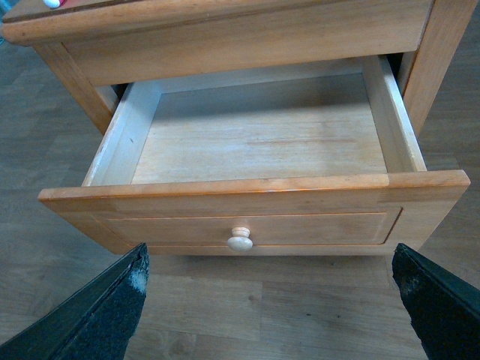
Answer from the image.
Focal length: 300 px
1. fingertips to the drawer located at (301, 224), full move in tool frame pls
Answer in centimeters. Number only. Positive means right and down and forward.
[4.7, 10.1, 14.4]
